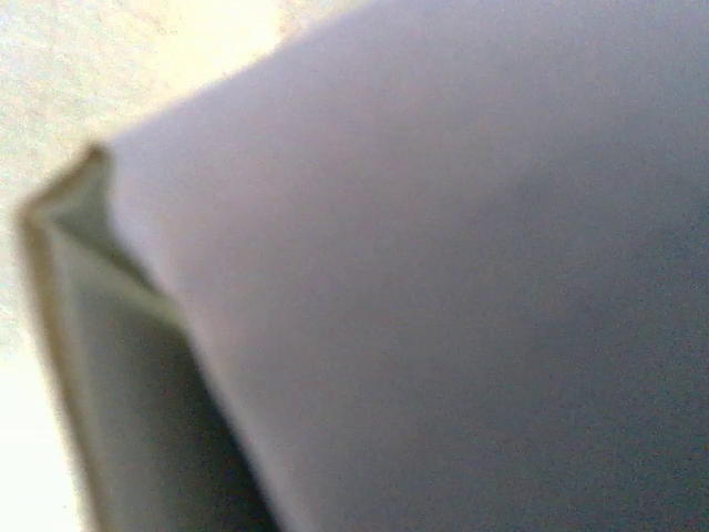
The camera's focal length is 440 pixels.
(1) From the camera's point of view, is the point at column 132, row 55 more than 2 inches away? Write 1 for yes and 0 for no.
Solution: 1
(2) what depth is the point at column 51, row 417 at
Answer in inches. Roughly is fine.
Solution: 4
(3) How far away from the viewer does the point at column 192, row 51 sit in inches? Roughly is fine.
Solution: 4
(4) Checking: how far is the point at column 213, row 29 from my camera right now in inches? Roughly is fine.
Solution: 4
